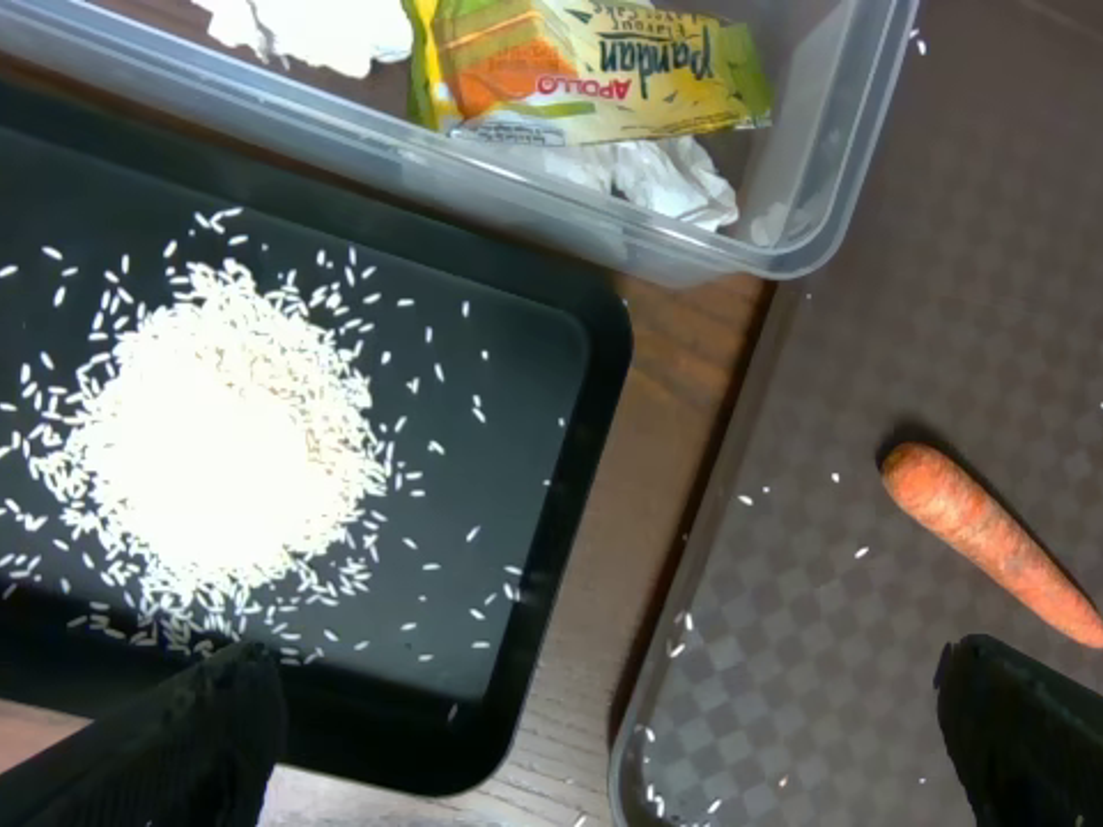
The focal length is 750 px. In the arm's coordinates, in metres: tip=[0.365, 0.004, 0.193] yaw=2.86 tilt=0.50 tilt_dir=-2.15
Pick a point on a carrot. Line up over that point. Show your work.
Carrot: at (938, 495)
Where the gripper would land: (521, 511)
Offset right in the picture ≈ 0.160 m
Offset up in the picture ≈ 0.009 m
Picture right, in the arm's axes = (cos(yaw), sin(yaw)) = (cos(2.86), sin(2.86)) = (-0.961, 0.278)
Picture up, in the arm's axes = (-sin(yaw), cos(yaw)) = (-0.278, -0.961)
Move = offset right × picture right + offset up × picture up = 0.160 × (-0.961, 0.278) + 0.009 × (-0.278, -0.961) = (-0.156, 0.036) m
New position = tip + move = (0.365, 0.004) + (-0.156, 0.036) = (0.209, 0.040) m
Distance to move = √((-0.156)² + 0.036²) = 0.160 m
Lined up already (within 0.02 m)? 0.160 ≥ 0.02, so no
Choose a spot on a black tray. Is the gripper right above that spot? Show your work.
Black tray: at (403, 722)
Where the gripper would land: (521, 511)
Offset right in the picture ≈ -0.044 m
Offset up in the picture ≈ -0.081 m
Picture right, in the arm's axes = (cos(yaw), sin(yaw)) = (cos(2.86), sin(2.86)) = (-0.961, 0.278)
Picture up, in the arm's axes = (-sin(yaw), cos(yaw)) = (-0.278, -0.961)
Move = offset right × picture right + offset up × picture up = -0.044 × (-0.961, 0.278) + (-0.081) × (-0.278, -0.961) = (0.065, 0.066) m
New position = tip + move = (0.365, 0.004) + (0.065, 0.066) = (0.430, 0.070) m
Distance to move = √(0.065² + 0.066²) = 0.093 m
Lined up (within 0.02 m)? 0.093 ≥ 0.02, so no
